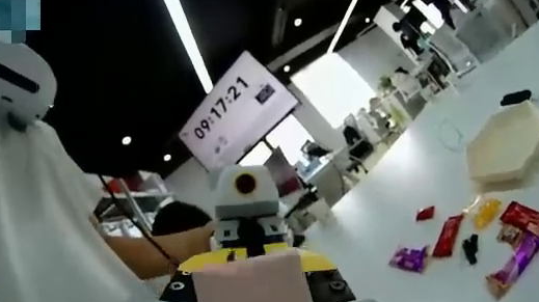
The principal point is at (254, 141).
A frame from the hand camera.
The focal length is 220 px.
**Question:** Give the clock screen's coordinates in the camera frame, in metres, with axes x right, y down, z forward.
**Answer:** (-0.095, -0.178, 1.011)

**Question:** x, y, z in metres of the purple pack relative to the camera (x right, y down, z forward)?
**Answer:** (0.234, 0.175, 0.254)

